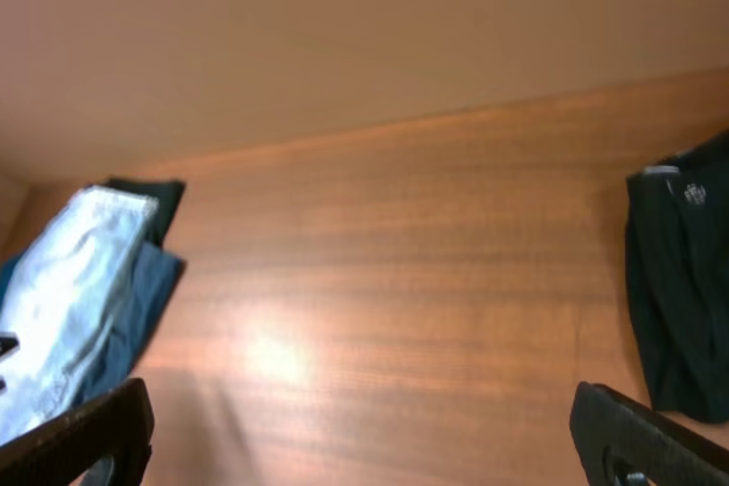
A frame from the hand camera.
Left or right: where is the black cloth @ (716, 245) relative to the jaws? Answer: Right
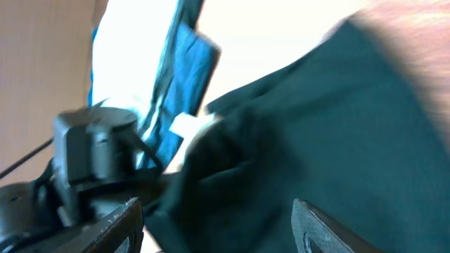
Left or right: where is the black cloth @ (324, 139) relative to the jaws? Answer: Right
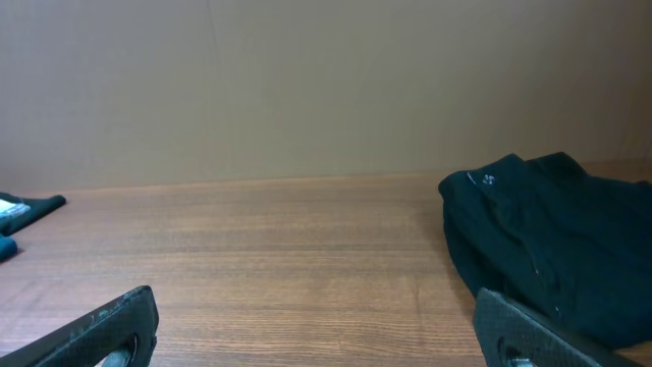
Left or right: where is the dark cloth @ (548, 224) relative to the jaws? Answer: Right
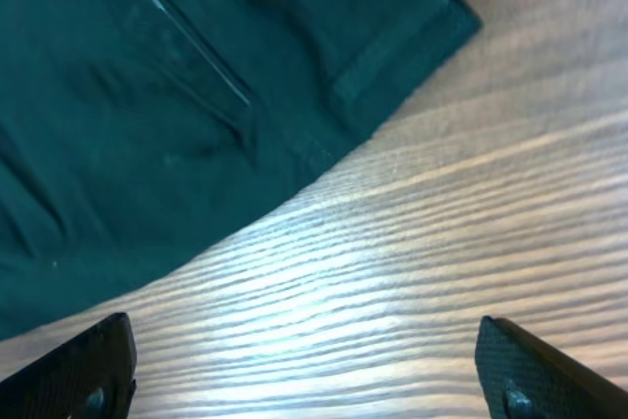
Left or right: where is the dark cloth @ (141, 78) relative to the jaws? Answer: Left
